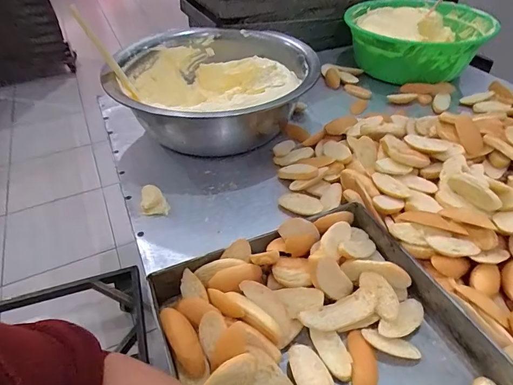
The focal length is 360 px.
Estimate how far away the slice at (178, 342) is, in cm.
46.5
